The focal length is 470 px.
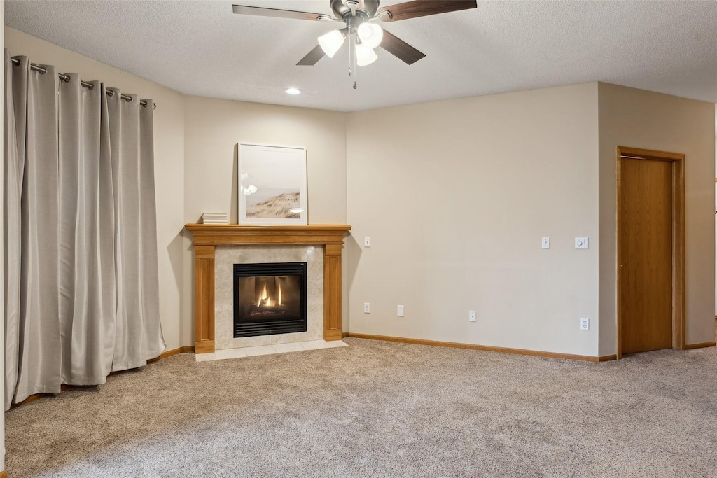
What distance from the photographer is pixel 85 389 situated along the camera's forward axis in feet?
11.4

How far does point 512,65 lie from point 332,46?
193 centimetres

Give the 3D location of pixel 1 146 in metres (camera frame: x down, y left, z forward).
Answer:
(-0.44, 1.70, 2.24)

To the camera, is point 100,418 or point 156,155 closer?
point 100,418

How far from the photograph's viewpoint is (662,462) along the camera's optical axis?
2410 millimetres

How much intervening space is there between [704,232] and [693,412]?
2.61 meters

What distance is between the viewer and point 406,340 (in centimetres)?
500

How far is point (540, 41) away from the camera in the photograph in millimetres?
3344

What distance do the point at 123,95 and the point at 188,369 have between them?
2383 mm

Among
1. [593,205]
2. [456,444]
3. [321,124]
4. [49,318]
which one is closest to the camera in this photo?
[456,444]

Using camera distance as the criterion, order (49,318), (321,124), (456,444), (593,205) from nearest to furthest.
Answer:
(456,444) → (49,318) → (593,205) → (321,124)

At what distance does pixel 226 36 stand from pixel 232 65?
1.88 ft

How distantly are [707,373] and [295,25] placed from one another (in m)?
4.32

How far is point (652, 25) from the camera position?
10.1 feet

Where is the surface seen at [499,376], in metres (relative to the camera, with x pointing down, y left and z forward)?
(1.12, -1.15, 3.82)

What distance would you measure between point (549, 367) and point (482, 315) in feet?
2.72

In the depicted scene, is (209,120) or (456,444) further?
(209,120)

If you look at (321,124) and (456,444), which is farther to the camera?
(321,124)

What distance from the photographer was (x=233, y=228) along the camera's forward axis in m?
4.62

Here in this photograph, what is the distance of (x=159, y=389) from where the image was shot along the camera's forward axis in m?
3.51

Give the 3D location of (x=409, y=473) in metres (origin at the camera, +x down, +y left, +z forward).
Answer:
(1.14, -0.25, 2.28)

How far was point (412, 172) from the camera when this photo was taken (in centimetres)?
500

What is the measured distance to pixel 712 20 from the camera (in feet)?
9.88
